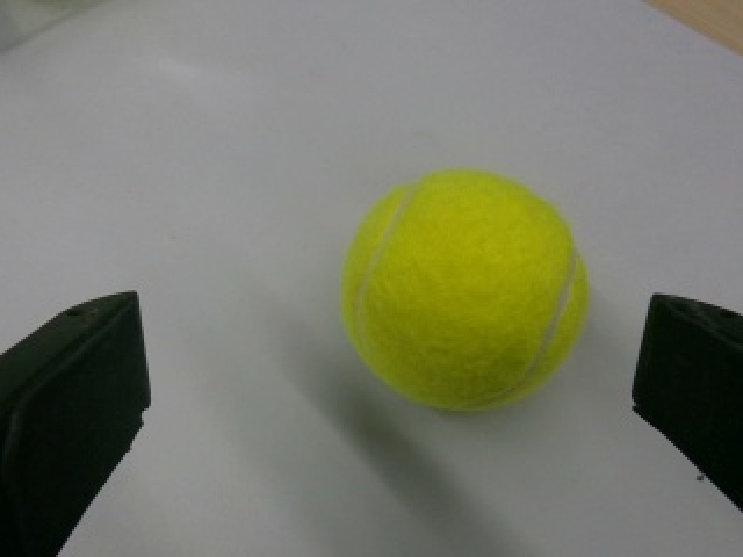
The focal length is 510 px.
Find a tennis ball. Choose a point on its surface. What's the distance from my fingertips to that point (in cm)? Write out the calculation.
Where the fingertips would meet: pixel (387, 307), depth ≈ 11.2 cm
Tennis ball: pixel (465, 279), depth ≈ 11.3 cm
Forward = object depth − fingertip depth = 11.3 − 11.2 = 0.1 cm
Right of the fingertips ≈ 1.7 cm
Down from the fingertips ≈ -0.6 cm
Total distance = √(forward² + right² + down²) = √(0.1² + 1.7² + (-0.6)²) = 1.8 cm
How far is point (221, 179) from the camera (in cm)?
20.1
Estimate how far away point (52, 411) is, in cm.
6.2
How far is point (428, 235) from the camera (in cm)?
11.7
